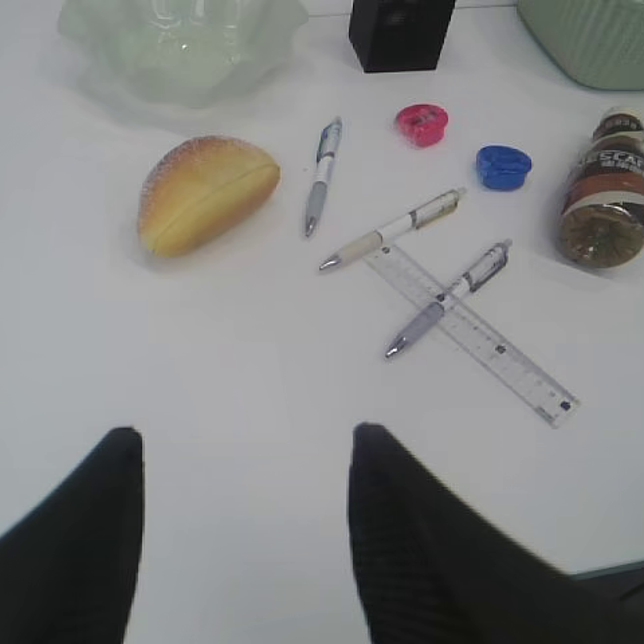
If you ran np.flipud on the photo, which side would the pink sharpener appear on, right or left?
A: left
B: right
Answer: B
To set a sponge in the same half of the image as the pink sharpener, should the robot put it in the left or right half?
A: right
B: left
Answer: A
